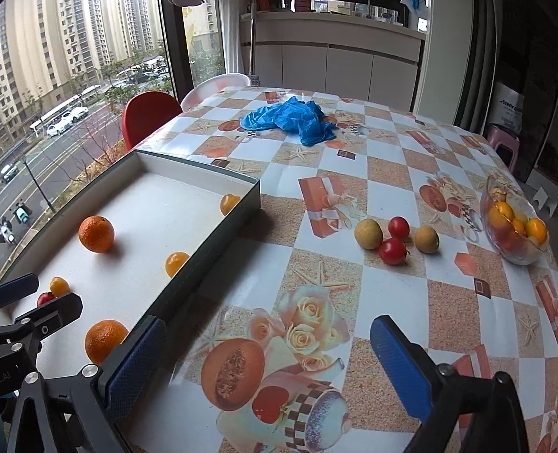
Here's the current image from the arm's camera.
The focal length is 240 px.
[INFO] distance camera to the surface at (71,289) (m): 0.170
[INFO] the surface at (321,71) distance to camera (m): 1.329
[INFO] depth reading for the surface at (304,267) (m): 0.199
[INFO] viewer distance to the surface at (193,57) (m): 1.164
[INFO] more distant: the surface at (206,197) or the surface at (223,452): surface at (206,197)
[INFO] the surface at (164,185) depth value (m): 0.279
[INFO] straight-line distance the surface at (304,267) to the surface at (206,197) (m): 0.135
